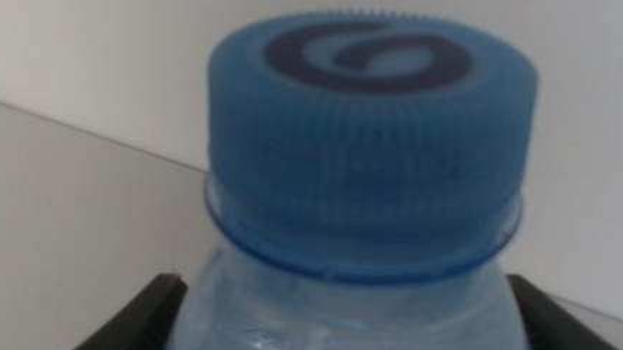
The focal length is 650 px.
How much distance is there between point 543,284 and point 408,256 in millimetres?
125

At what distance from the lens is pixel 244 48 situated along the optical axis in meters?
0.38

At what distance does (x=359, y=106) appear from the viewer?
41.9 cm

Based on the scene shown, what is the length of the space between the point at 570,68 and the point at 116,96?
1.035 feet

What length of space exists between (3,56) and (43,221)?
18.0 centimetres

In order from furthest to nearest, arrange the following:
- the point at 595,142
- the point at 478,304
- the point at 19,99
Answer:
the point at 19,99
the point at 478,304
the point at 595,142

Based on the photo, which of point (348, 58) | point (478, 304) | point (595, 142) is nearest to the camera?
point (595, 142)

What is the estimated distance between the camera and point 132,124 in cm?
47.5

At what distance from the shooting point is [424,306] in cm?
38.5

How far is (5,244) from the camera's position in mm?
387

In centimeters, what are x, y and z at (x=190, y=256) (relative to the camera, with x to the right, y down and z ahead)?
(-7.1, 4.7, 38.1)

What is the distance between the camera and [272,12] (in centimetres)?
35.6

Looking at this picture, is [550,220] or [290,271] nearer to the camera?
[550,220]

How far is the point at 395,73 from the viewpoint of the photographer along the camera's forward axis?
0.35 metres

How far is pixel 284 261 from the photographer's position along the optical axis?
440 millimetres

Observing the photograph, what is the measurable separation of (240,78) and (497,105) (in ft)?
0.65

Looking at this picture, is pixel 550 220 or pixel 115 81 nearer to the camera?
pixel 550 220

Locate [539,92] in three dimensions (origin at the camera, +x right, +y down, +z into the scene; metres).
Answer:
(0.103, -0.037, 0.294)

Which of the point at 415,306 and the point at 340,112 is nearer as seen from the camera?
the point at 415,306

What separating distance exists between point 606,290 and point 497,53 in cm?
12.9

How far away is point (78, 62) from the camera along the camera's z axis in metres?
0.47

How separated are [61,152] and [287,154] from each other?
0.17 metres

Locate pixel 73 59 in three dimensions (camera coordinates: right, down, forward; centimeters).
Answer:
(-17.4, -8.5, 47.1)
